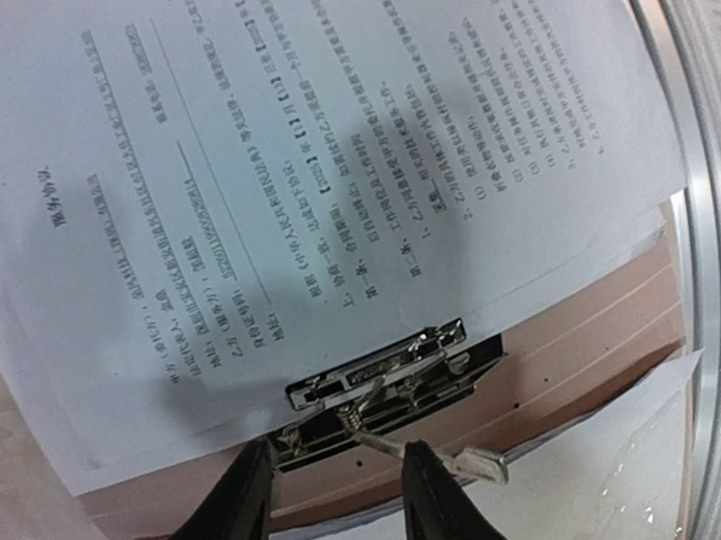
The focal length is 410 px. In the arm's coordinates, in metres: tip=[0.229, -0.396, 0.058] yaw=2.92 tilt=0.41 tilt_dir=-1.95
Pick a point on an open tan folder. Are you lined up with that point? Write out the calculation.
Open tan folder: pixel (581, 327)
Going straight down, the gripper lands at: (328, 390)
Offset right in the image ≈ 0.108 m
Offset up in the image ≈ 0.017 m
Image right, in the arm's axes = (cos(yaw), sin(yaw)) = (cos(2.92), sin(2.92)) = (-0.976, 0.220)
Image up, in the arm's axes = (-sin(yaw), cos(yaw)) = (-0.220, -0.976)
Move = offset right × image right + offset up × image up = 0.108 × (-0.976, 0.220) + 0.017 × (-0.220, -0.976) = (-0.109, 0.007) m
Target = tip + move = (0.229, -0.396) + (-0.109, 0.007) = (0.120, -0.389) m
Length of the move = √((-0.109)² + 0.007²) = 0.109 m
Lined up (within 0.02 m)? 0.109 ≥ 0.02, so no
